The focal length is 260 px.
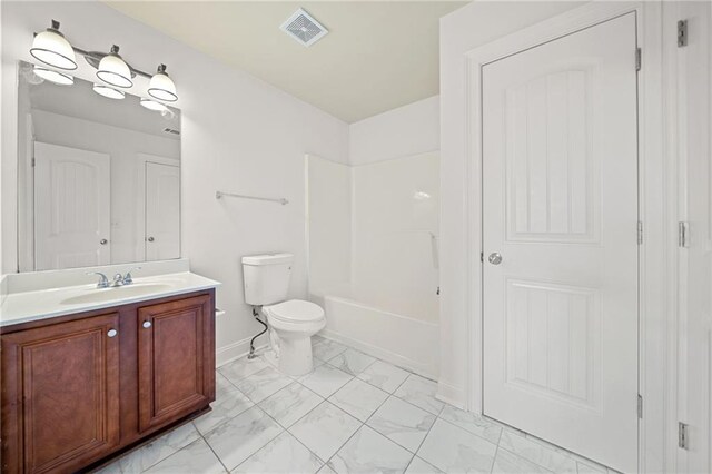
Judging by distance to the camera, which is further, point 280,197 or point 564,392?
point 280,197

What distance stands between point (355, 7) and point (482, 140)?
3.59 feet

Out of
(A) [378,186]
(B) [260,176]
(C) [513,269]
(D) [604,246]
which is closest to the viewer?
(D) [604,246]

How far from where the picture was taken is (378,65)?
2.09 m

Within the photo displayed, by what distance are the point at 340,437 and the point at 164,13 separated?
264 centimetres

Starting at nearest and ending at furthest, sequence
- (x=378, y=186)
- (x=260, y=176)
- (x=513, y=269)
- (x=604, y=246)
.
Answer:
(x=604, y=246)
(x=513, y=269)
(x=260, y=176)
(x=378, y=186)

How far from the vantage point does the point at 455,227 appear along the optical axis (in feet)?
5.15

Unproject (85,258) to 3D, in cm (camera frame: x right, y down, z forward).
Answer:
(-152, 12, 145)

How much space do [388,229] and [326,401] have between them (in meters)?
1.82

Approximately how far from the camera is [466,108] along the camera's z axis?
1.52m

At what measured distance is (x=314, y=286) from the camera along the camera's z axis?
272 centimetres

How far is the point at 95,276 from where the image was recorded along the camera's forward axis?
4.82 feet

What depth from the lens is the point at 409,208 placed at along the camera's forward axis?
2787mm

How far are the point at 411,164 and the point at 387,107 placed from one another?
2.24 ft

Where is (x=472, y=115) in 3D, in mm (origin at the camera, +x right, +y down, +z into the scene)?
(676, -709, 1505)

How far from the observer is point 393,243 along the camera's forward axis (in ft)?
9.57

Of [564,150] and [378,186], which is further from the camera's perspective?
[378,186]

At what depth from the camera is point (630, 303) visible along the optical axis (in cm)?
113

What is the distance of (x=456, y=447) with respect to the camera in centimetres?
127

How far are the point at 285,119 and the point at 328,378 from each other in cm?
229

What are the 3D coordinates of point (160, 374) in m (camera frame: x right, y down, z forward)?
(-0.95, 0.67, 1.26)

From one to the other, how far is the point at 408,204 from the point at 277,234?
1394 mm

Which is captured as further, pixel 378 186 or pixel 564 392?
pixel 378 186
